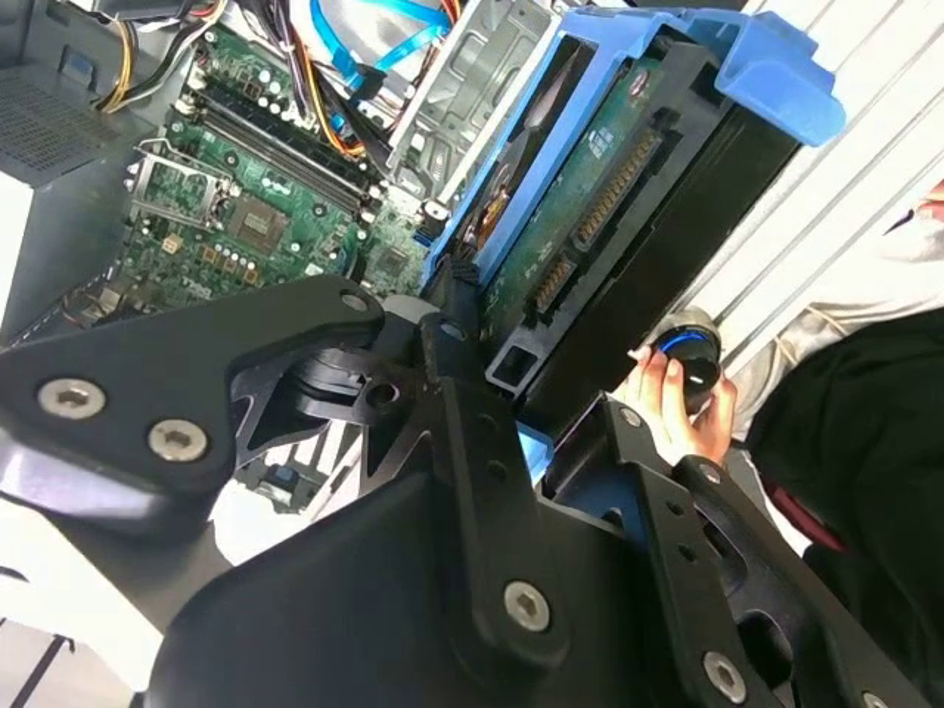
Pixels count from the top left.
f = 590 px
Question: Does the processor chip at (257, 224) measure wider than 6 cm across? Reply YES or NO.
Answer: NO.

Question: What's the depth of the processor chip at (257, 224) in this frame in centimeters?
Answer: 47.5 cm.

